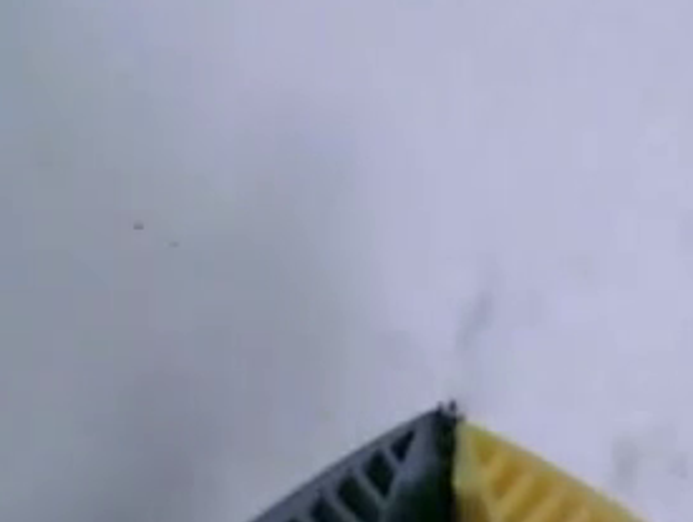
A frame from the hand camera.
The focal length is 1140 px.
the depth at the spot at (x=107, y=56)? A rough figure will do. Around 16 cm
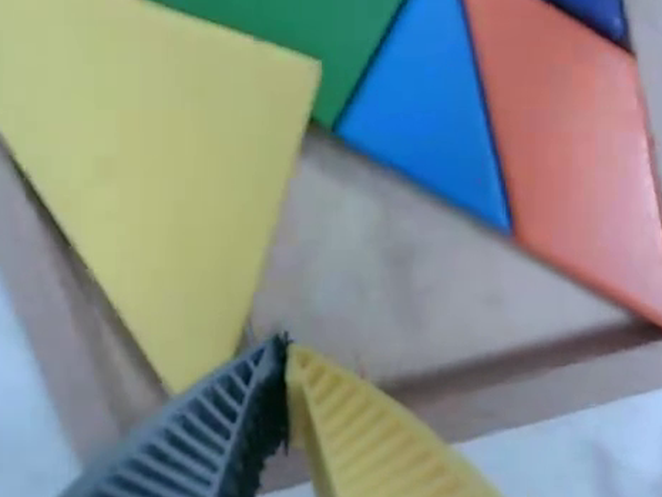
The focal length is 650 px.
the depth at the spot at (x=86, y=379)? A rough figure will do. Around 11 cm
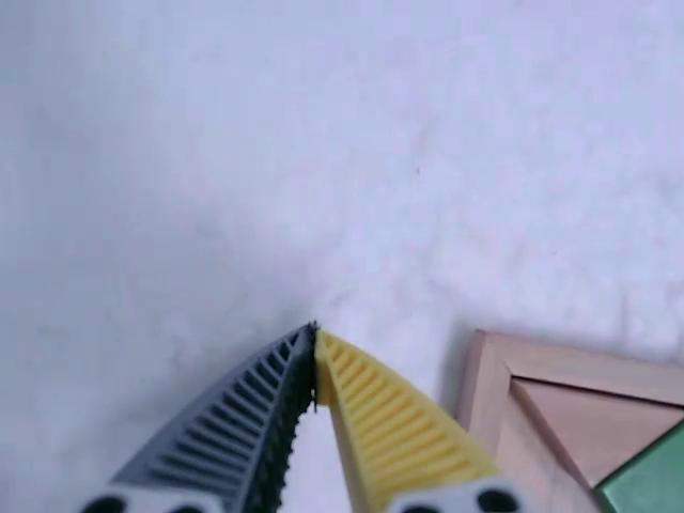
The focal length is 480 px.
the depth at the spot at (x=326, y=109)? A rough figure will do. Around 12 cm
